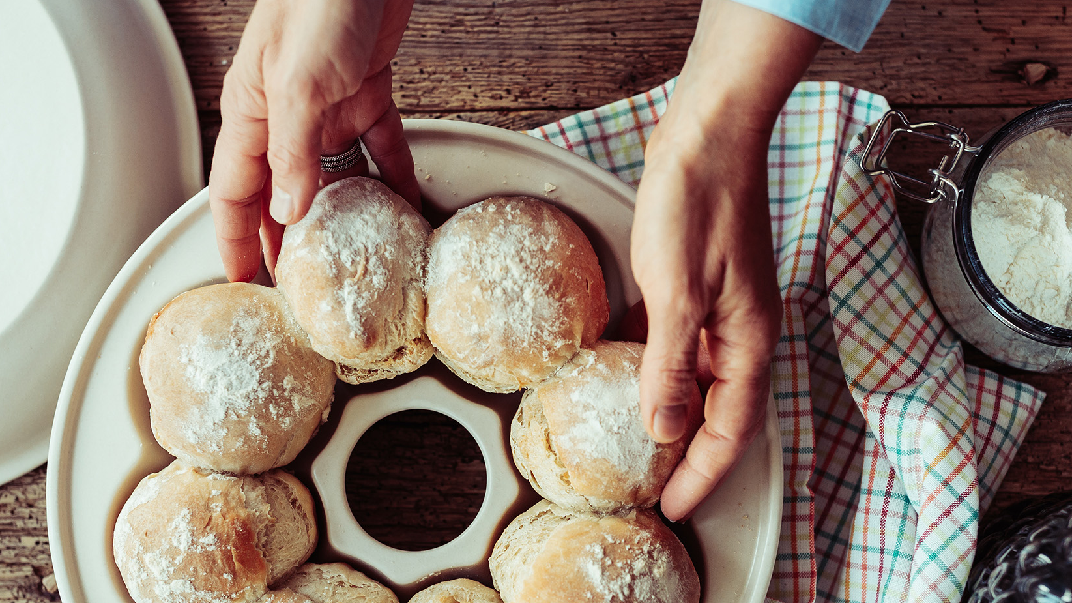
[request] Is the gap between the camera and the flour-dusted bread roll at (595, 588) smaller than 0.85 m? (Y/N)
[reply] Y.
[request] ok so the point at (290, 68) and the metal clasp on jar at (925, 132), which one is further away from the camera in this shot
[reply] Probably the metal clasp on jar at (925, 132).
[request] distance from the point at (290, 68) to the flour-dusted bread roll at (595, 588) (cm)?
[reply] That's roughly 20.1 cm.
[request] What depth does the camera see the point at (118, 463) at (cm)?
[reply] Close to 42.8 cm.
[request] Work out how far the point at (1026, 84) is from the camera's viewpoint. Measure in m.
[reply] Somewhere near 0.494 m.
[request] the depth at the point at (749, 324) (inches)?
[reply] Roughly 14.6 in from the viewpoint.
